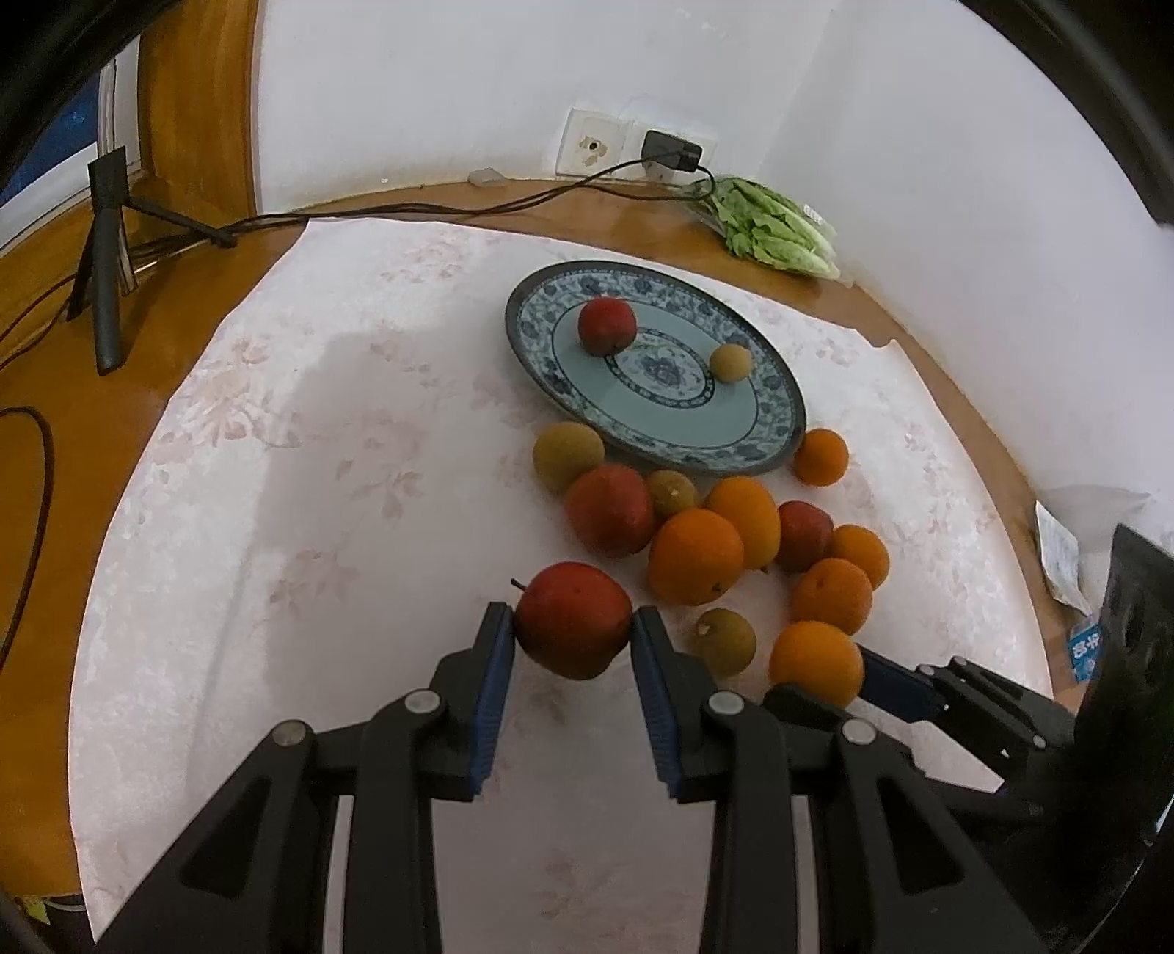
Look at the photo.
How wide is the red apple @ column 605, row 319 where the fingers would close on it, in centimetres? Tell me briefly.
To fit around the red apple @ column 605, row 319, the fingers should spread 2.9 centimetres.
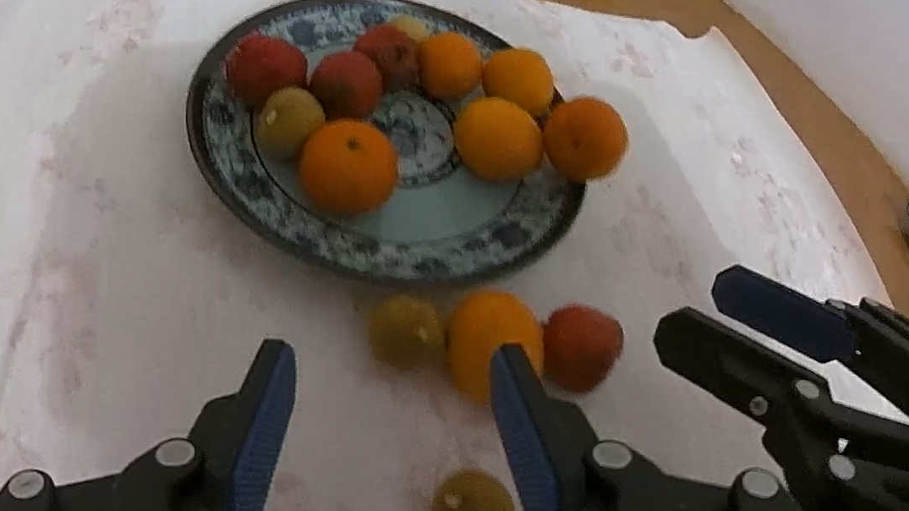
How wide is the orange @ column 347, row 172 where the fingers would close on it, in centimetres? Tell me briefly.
To fit around the orange @ column 347, row 172, the fingers should spread 3.5 centimetres.
